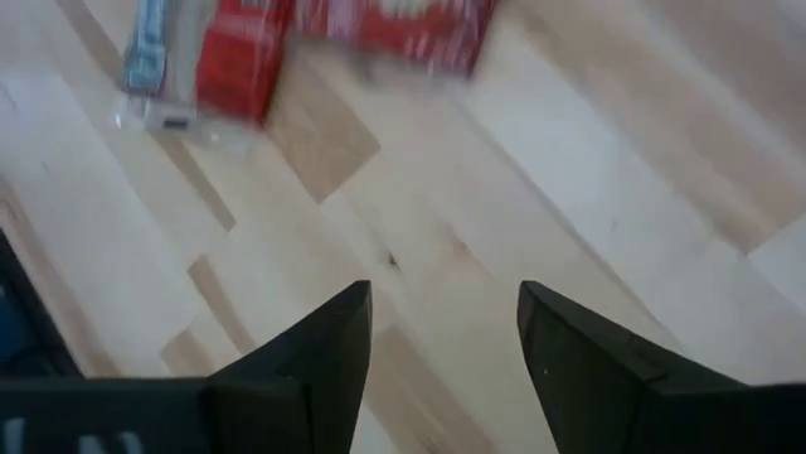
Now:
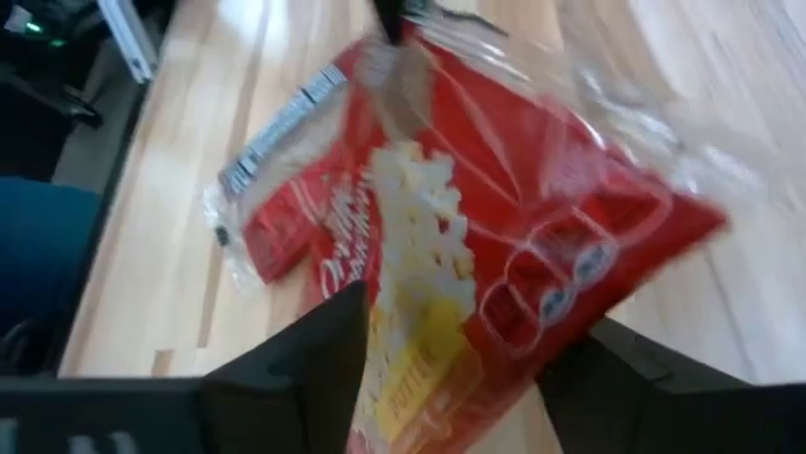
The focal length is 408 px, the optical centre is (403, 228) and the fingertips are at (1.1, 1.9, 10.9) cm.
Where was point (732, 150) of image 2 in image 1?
out of view
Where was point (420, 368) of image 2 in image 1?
out of view
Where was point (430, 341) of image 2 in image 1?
out of view
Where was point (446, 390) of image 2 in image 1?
out of view
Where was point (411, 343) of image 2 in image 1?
out of view
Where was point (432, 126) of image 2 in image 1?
out of view
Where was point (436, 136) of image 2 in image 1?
out of view
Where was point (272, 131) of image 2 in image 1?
[153, 2]
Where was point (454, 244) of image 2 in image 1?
out of view
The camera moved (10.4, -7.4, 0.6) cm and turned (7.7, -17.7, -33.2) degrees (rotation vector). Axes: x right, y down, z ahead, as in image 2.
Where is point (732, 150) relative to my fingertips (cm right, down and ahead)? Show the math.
In image 1: out of view, so can't triangulate
Depth by eye ≈ 16.2 cm
Right of the camera ≈ 13.3 cm
Down from the camera ≈ -3.1 cm
From the fingertips = (right, down, depth) − fingertips = (13.3, -3.1, 16.2) − (1.1, 1.9, 10.9) = (12.2, -5.0, 5.3) cm
Between the fingers? no
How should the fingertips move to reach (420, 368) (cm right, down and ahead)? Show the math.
In image 1: out of view, so can't triangulate
Depth by eye ≈ 10.1 cm
Right of the camera = (x − centre x) × depth ÷ focal length = (420 − 403) × 10.1 ÷ 408 = 0.4 cm
Down from the camera = (y − centre y) × depth ÷ focal length = (368 − 228) × 10.1 ÷ 408 = 3.5 cm
From the fingertips = (right, down, depth) − fingertips = (0.4, 3.5, 10.1) − (1.1, 1.9, 10.9) = (-0.7, 1.6, -0.8) cm
Between the fingers? maybe
